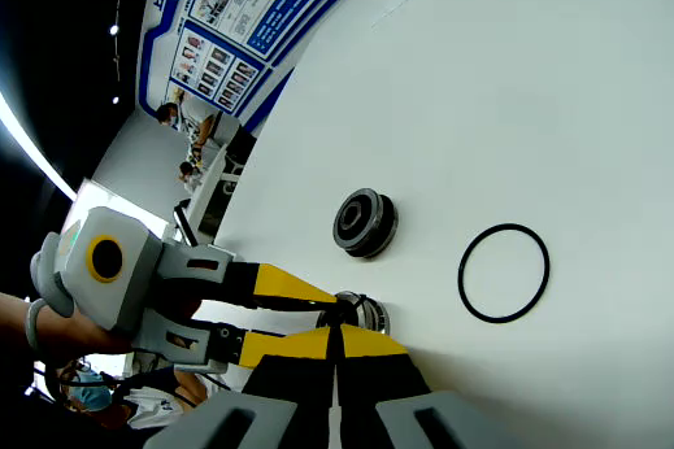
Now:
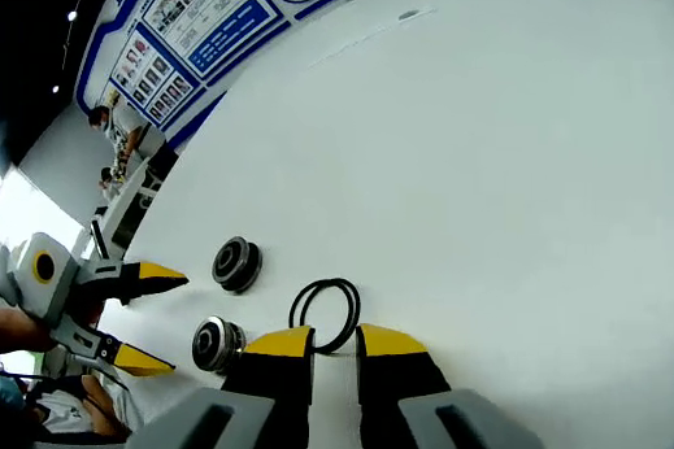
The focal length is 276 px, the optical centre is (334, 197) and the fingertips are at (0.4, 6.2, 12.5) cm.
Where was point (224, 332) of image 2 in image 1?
[362, 310]
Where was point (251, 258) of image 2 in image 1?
[386, 212]
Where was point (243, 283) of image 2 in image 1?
[377, 245]
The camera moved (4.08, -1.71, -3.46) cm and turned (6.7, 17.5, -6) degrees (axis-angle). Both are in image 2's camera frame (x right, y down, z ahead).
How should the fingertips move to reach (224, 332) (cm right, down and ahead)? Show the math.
In image 1: (362, 310)
Lens distortion: too large to triangulate
Depth ≈ 15.4 cm
Right of the camera ≈ -7.3 cm
Down from the camera ≈ 8.9 cm
From the fingertips = (right, down, depth) - fingertips = (-7.3, 8.9, 15.4) - (0.4, 6.2, 12.5) = (-7.7, 2.7, 2.9) cm
Between the fingers? no
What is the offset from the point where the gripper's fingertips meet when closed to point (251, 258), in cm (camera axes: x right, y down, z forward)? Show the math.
In image 1: (386, 212)
Lens distortion: too large to triangulate
Depth ≈ 19.7 cm
Right of the camera ≈ -6.3 cm
Down from the camera ≈ 4.6 cm
From the fingertips = (right, down, depth) - fingertips = (-6.3, 4.6, 19.7) - (0.4, 6.2, 12.5) = (-6.7, -1.6, 7.2) cm
Between the fingers? no
